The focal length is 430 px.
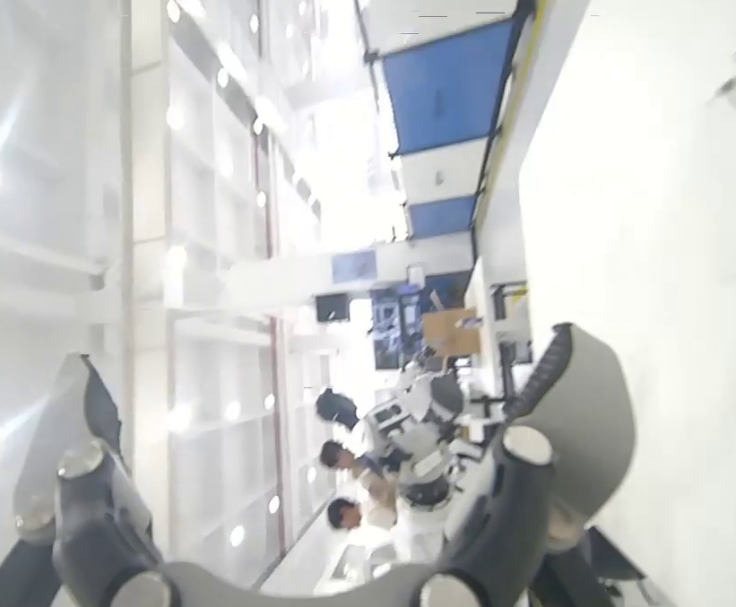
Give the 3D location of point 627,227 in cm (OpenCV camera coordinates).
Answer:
(24.3, -7.0, 43.3)

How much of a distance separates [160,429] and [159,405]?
312mm

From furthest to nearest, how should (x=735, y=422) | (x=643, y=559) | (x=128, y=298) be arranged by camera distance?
(x=128, y=298) → (x=643, y=559) → (x=735, y=422)

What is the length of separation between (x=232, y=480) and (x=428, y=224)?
492.3 cm

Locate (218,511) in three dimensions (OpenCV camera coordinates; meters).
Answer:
(-2.276, 3.214, 5.712)

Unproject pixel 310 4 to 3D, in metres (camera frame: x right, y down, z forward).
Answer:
(-1.063, -5.306, 7.543)

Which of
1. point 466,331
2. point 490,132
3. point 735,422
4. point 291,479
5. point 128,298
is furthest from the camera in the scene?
point 291,479

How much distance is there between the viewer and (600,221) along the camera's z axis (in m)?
0.49

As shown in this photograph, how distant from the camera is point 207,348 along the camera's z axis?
6.25 m

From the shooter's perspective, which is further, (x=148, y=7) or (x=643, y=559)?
(x=148, y=7)

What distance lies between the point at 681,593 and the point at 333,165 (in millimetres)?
7909

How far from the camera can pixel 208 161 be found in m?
7.04

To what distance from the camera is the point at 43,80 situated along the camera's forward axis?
510.9 centimetres

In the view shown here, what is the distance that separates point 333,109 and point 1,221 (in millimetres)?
5625

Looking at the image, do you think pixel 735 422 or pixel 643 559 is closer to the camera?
pixel 735 422

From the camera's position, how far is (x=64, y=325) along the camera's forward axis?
4334 millimetres

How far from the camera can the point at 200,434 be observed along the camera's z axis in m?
5.65

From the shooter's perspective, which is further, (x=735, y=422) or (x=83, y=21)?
(x=83, y=21)

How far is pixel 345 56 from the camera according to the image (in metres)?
7.41

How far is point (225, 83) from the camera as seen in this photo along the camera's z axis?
7633mm

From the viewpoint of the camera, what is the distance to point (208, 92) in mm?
7169

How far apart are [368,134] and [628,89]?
7609mm

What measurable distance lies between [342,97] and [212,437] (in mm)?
6321
